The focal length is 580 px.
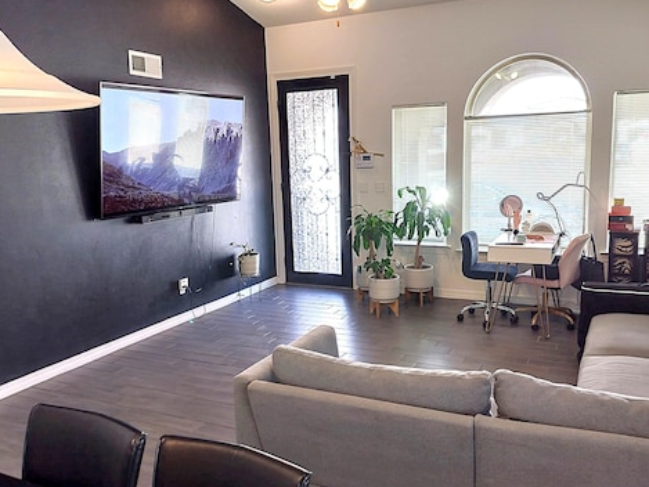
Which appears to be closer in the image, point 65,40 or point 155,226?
point 65,40

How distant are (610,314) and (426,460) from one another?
249cm

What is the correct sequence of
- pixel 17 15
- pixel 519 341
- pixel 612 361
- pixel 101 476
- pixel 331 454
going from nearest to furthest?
pixel 101 476, pixel 331 454, pixel 612 361, pixel 17 15, pixel 519 341

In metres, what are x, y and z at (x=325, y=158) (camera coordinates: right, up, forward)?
(0.01, 1.00, 6.85)

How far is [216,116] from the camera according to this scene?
5740mm

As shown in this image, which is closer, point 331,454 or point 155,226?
point 331,454

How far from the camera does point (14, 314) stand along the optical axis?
4.12m

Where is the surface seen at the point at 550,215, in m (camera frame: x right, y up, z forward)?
(2.26, 0.28, 5.87)

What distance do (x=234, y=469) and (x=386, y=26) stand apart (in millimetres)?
5693

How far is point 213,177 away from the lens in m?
5.84

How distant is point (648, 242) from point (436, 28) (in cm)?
294

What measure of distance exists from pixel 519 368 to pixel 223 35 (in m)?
4.43

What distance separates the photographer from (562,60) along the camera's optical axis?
18.3ft

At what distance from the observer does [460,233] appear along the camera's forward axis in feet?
20.6

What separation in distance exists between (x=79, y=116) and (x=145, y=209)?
929 mm

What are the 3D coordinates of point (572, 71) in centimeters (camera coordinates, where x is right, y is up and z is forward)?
(235, 163, 557)

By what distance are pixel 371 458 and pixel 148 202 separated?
3.55 meters

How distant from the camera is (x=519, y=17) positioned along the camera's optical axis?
18.6ft

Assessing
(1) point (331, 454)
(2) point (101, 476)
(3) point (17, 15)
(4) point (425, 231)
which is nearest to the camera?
(2) point (101, 476)

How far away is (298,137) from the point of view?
22.9 feet

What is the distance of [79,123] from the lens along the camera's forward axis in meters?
4.57

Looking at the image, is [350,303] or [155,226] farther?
[350,303]

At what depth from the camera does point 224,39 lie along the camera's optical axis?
6199mm
